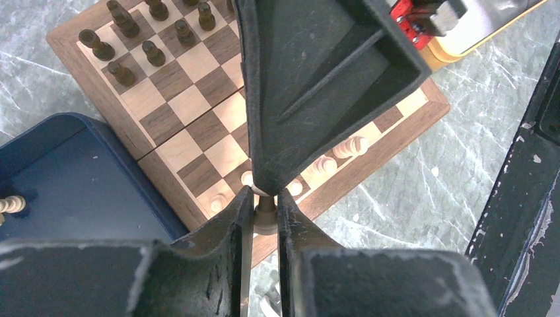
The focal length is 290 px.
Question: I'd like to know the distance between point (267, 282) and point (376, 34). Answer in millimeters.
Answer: About 266 millimeters

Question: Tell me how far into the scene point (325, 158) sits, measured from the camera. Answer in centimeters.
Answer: About 27.7 centimeters

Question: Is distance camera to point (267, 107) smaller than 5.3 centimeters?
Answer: No

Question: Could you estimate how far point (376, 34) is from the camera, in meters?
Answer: About 0.089 meters

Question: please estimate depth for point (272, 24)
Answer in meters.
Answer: About 0.093 meters

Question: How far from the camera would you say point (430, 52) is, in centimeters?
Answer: About 28.1 centimeters

